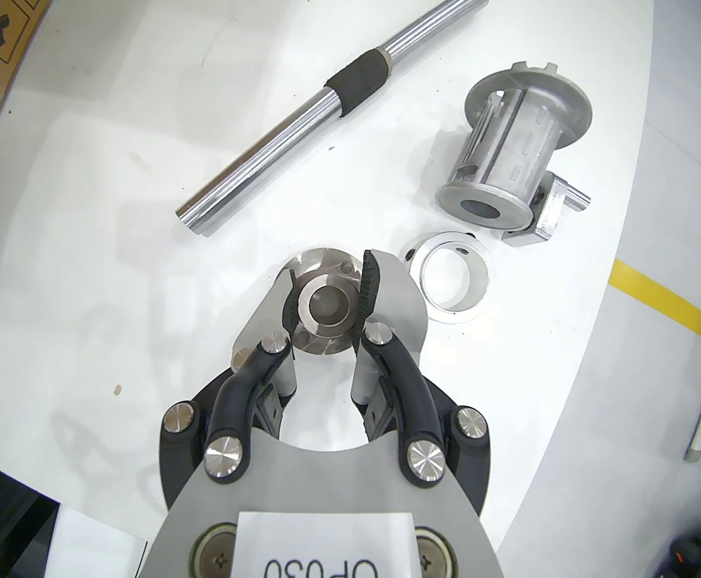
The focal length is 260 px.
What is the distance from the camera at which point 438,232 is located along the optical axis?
15.0 centimetres

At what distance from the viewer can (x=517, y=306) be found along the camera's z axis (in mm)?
154

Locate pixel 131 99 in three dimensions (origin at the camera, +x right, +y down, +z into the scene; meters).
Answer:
(-0.112, -0.101, 0.136)

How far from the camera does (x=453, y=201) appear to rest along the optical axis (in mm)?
133

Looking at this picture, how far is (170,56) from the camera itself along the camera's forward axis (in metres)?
0.138

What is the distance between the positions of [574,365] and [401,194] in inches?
6.21

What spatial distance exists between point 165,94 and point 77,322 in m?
0.132

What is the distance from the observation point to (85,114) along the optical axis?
13.3 cm

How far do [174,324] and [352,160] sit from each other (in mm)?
131

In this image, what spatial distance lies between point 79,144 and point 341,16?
0.167 m

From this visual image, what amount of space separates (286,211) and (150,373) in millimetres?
112

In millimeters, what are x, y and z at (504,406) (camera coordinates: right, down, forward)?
(104, 77, 154)

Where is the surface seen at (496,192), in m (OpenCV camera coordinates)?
(0.069, -0.038, 0.108)

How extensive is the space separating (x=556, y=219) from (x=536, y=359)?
0.086 meters

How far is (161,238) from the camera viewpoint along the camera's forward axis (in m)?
0.138

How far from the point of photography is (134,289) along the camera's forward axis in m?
0.136

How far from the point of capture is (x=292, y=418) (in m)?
0.142

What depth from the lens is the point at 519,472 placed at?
0.156m
